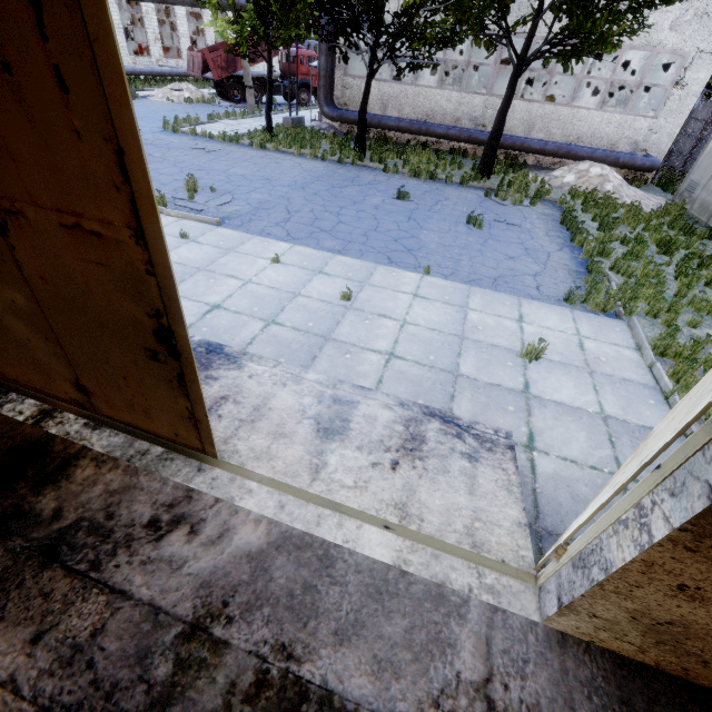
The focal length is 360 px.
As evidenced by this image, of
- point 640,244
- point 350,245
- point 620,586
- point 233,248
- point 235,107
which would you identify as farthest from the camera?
point 235,107

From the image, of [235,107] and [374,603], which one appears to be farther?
[235,107]

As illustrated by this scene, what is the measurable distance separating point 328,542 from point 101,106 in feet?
9.89

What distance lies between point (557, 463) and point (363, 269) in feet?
16.6

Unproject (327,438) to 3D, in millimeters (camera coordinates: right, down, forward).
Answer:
(-300, 877, 3768)

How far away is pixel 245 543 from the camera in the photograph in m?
2.74

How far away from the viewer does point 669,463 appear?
175 cm

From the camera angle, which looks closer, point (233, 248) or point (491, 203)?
point (233, 248)

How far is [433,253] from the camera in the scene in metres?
8.59

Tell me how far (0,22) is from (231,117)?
24.0 metres

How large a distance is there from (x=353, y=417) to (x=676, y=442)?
4.20 metres

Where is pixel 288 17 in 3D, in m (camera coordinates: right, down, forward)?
(-2.51, -12.62, 13.26)

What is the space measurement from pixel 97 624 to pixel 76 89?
3.03 metres

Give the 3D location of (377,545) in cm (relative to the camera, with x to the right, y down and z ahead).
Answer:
(17, 151, 283)

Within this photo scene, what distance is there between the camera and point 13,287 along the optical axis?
2.66 meters

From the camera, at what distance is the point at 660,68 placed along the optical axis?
20.8 m

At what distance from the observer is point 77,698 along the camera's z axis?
2021 mm

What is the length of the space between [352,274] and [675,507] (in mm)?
6334

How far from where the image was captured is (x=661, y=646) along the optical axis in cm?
223

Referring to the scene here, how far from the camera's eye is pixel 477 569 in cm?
277

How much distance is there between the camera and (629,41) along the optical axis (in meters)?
16.0

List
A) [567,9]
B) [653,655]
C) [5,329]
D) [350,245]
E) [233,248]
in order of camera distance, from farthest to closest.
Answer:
[567,9]
[350,245]
[233,248]
[5,329]
[653,655]

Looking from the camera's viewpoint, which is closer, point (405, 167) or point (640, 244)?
point (640, 244)
